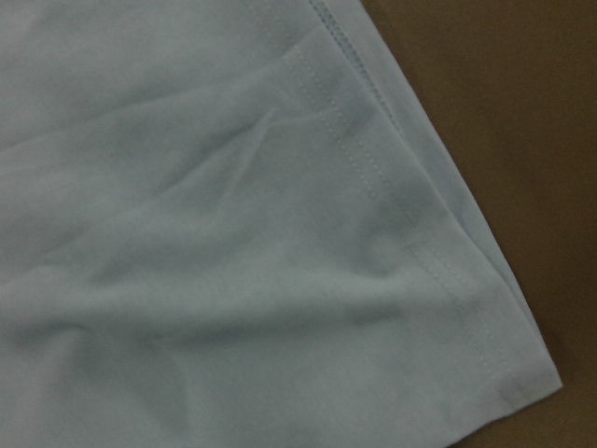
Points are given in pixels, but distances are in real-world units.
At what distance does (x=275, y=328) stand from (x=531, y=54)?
14.1 centimetres

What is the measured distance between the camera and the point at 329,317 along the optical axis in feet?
0.536

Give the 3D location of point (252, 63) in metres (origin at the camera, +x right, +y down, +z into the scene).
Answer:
(-0.019, -0.062, 0.169)

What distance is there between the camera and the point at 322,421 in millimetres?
162

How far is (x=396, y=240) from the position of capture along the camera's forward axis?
162 mm

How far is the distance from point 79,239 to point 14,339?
49 millimetres

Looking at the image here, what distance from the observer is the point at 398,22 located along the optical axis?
0.165 metres

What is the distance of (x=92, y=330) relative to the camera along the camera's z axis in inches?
6.75

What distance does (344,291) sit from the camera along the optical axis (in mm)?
163

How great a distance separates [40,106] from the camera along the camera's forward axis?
17.5cm

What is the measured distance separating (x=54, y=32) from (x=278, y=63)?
93mm

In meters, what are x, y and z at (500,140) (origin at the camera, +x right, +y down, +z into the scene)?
(0.075, -0.031, 0.161)

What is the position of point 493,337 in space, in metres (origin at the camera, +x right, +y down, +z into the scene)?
(0.071, 0.042, 0.158)

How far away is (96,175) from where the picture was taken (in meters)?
0.172

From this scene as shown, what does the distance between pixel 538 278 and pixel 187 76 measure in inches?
6.09

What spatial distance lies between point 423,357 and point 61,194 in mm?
155

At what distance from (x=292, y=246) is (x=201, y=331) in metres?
0.049

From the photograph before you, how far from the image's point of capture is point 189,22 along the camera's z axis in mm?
171
